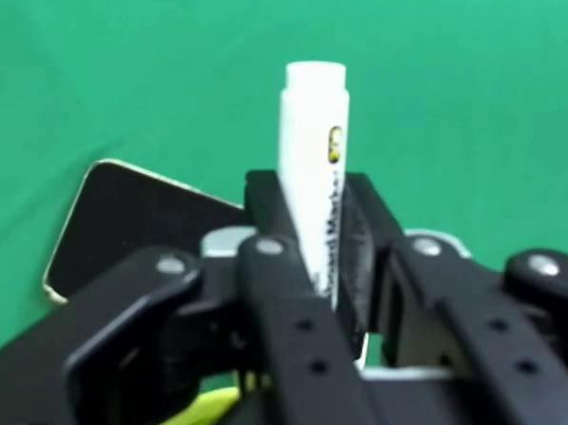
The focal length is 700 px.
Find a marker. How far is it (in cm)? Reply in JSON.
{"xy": [311, 162], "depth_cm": 15.7}
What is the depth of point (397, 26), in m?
0.424
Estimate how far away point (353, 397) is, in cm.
8.2
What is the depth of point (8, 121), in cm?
34.6
